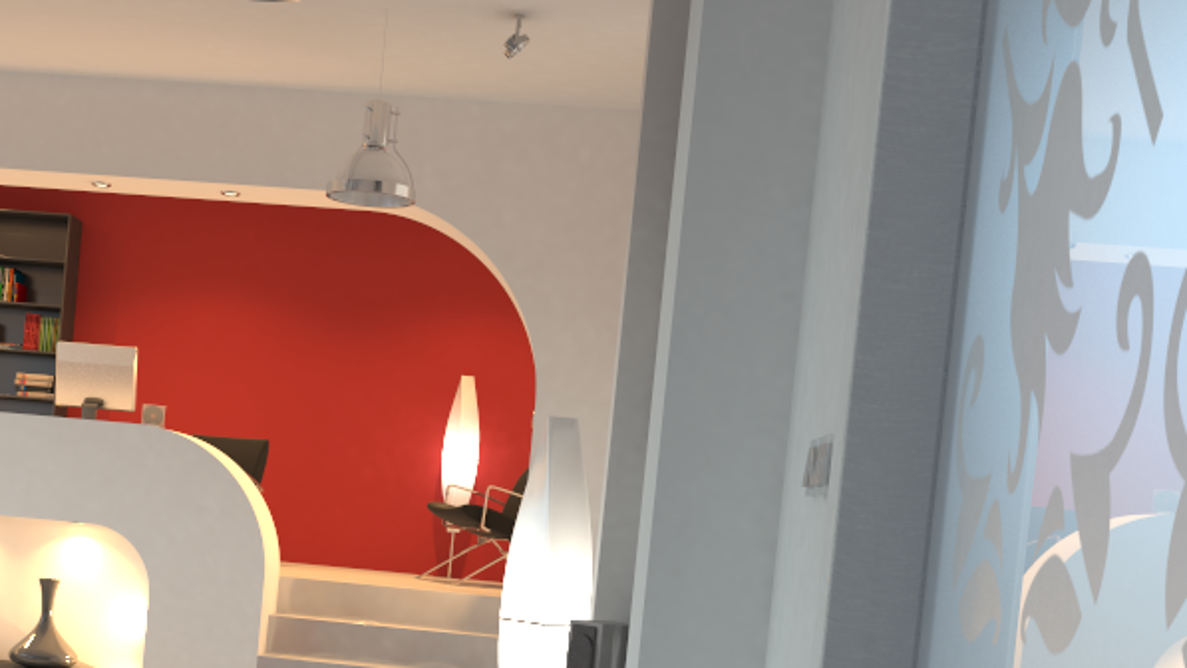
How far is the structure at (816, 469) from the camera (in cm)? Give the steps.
Edge pixels: (823, 436), (813, 495)
Real size ~ 8.2 cm
Apparent size = sqrt((823 - 813)**2 + (495 - 436)**2) = 60 px
Focal length ~ 1760 px
Depth = focal length * real size / apparent size = 1760 * 8.2 / 60 = 240.5 cm
